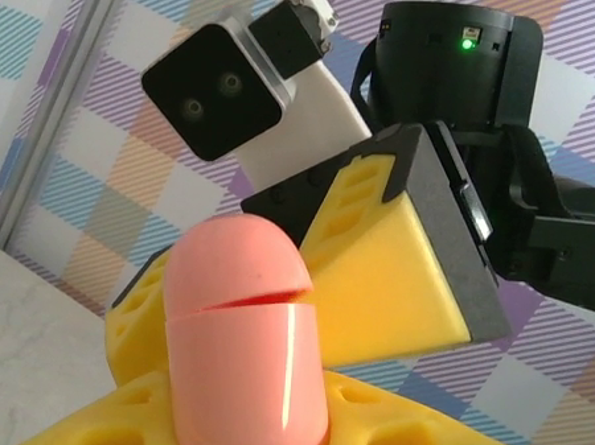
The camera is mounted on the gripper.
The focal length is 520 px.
Q: Tell me which of pixel [532, 32] and pixel [213, 390] sits nearer to the lens.
[A] pixel [532, 32]
[B] pixel [213, 390]
A: B
Q: From where this photo was taken, how far away is pixel [201, 209]?
[A] 2675 millimeters
[B] 760 millimeters
[C] 5019 millimeters
[D] 1426 millimeters
A: B
Q: From the camera's point of view, is pixel [246, 288] or pixel [189, 50] farther away?
[A] pixel [189, 50]
[B] pixel [246, 288]
A: A
Q: Where along the depth axis is pixel [559, 147], counting from the camera?
[A] 1285 millimeters
[B] 192 millimeters
[C] 681 millimeters
[D] 361 millimeters
A: C
Q: How far away does pixel [120, 288] sit from the point where this was shot?
[A] 795 millimeters
[B] 345 millimeters
[C] 524 millimeters
A: A
